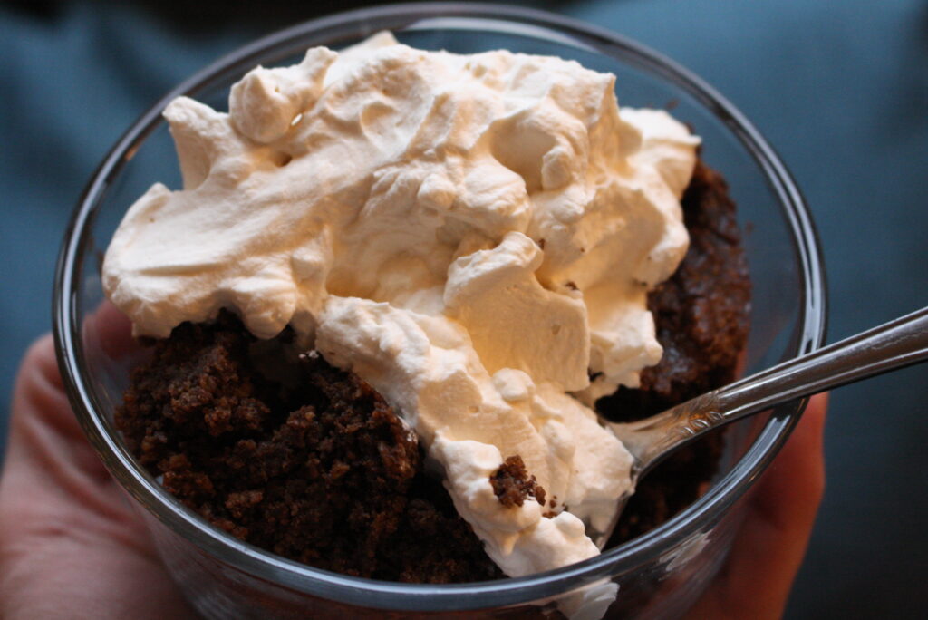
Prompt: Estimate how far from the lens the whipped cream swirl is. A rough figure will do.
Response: approximately 19 cm

